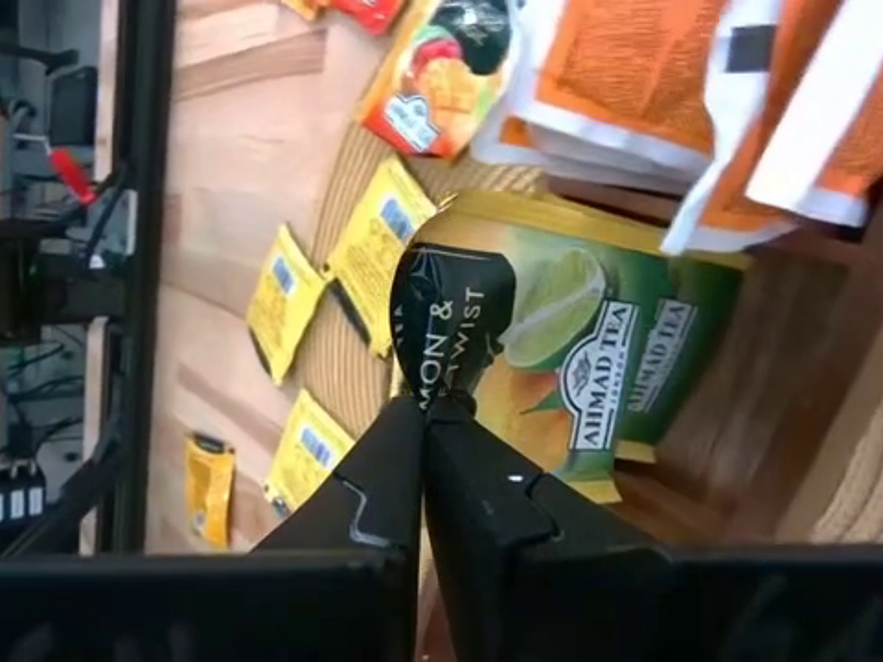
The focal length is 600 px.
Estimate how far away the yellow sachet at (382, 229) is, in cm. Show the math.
Real span ≈ 7.5 cm
Endpoints: (353, 320), (404, 166)
Apparent span = sqrt((404 - 353)^2 + (320 - 166)^2) = 162 px
Depth = focal length * real span / apparent span = 600 * 7.5 / 162 = 27.8 cm
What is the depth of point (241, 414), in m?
0.387
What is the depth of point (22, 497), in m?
1.516
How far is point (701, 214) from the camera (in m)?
0.098
